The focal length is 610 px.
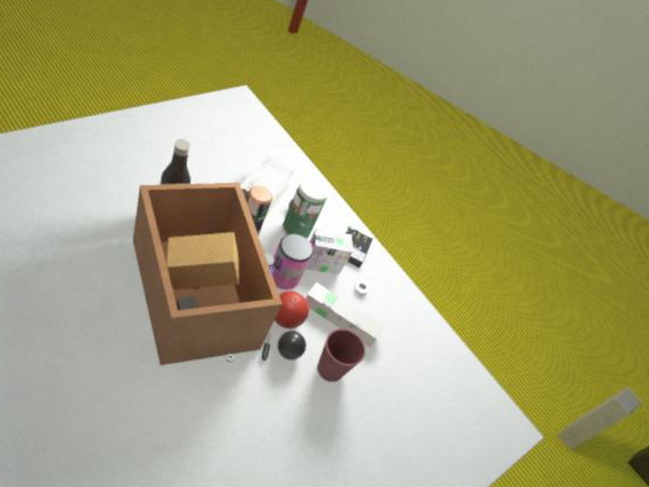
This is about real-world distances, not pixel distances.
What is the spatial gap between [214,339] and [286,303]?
17.6 cm

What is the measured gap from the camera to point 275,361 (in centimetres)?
122.2

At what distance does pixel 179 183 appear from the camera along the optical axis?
1.237 meters

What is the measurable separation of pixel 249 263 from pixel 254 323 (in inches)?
5.28

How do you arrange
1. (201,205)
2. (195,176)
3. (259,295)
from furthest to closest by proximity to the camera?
(195,176) > (201,205) > (259,295)

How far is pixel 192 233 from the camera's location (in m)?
1.326

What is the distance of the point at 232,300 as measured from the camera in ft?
4.193

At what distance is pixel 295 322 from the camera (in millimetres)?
1238

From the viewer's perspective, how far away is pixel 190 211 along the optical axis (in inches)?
49.82

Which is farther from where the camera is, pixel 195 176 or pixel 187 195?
pixel 195 176

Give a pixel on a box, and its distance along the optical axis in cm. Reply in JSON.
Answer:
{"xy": [358, 246], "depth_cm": 146.1}

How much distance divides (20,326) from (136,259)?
262 millimetres

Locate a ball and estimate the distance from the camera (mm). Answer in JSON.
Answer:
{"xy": [292, 345], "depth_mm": 1195}

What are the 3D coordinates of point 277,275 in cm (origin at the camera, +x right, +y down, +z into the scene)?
(-10.1, 6.8, 131.0)

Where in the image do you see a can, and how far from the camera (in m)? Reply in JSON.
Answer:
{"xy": [291, 261], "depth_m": 1.263}

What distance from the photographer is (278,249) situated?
1279mm

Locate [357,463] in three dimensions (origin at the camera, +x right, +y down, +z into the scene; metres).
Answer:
(0.063, 0.414, 1.141)

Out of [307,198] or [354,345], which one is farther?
[307,198]

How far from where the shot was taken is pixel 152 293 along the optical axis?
115.1 centimetres

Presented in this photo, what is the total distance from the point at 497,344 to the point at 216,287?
1600 millimetres
